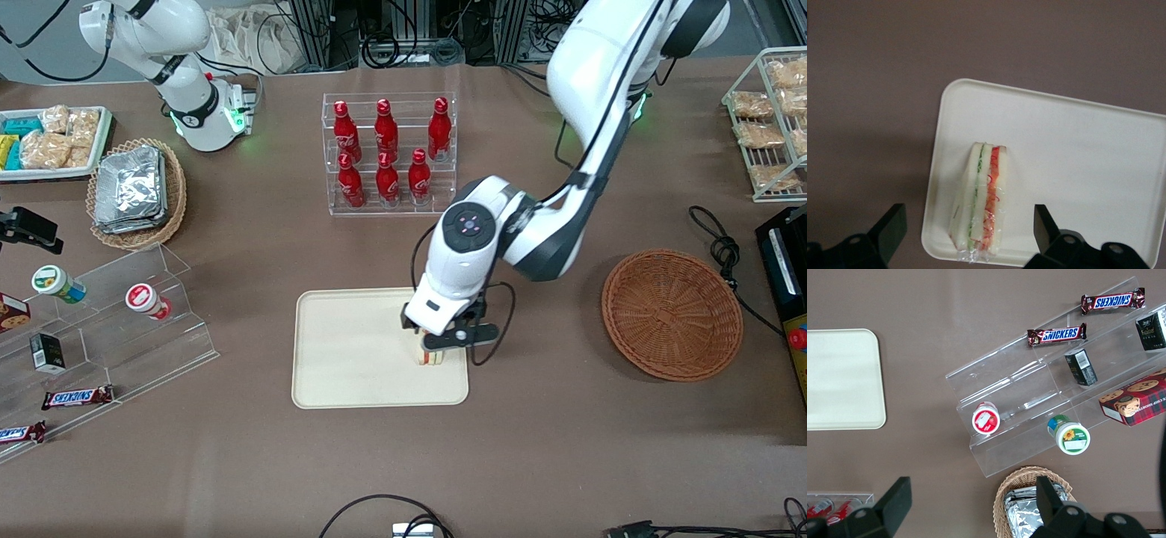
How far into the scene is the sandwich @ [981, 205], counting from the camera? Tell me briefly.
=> Its depth is about 25.3 cm.
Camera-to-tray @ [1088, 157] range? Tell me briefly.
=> The tray @ [1088, 157] sits about 34.2 cm away.
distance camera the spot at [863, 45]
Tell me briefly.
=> The spot at [863, 45] sits about 30.0 cm away.
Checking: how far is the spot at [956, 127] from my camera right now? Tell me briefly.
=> 31.8 cm.
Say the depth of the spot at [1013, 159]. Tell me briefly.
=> Maybe 33.0 cm.
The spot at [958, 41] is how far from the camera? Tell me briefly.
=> It's roughly 31.3 cm from the lens.
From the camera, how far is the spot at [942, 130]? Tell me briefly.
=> 31.5 cm or so.
